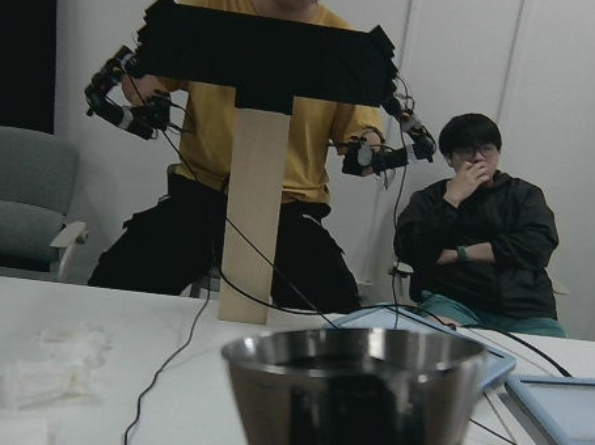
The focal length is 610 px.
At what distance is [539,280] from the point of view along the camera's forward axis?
1.929 m

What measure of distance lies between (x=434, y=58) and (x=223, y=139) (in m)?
1.187

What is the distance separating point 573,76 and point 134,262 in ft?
6.266

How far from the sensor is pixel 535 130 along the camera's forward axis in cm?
242.4

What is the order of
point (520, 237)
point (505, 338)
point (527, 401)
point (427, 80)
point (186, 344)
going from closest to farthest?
point (527, 401) → point (186, 344) → point (505, 338) → point (520, 237) → point (427, 80)

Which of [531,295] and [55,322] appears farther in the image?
[531,295]

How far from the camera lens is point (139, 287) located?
4.150 feet

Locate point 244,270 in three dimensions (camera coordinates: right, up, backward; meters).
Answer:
(-0.098, -0.088, -1.120)

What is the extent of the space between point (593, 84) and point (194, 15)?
76.39 inches

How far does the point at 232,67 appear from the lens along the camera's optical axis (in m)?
1.021

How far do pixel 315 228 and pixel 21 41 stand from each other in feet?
4.171

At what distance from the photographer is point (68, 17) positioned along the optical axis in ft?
6.986

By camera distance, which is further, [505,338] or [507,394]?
[505,338]

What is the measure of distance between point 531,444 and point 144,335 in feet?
2.091

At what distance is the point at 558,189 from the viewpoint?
98.18 inches

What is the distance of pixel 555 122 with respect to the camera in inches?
95.41

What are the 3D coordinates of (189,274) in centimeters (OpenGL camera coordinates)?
(-23.1, -11.1, -129.9)

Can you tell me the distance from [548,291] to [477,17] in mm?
1057

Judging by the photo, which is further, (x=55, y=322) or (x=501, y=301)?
(x=501, y=301)

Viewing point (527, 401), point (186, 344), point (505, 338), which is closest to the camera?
point (527, 401)

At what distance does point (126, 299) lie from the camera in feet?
3.832

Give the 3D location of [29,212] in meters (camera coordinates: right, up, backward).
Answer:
(-0.887, 0.032, -2.019)

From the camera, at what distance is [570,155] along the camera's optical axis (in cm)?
246.4
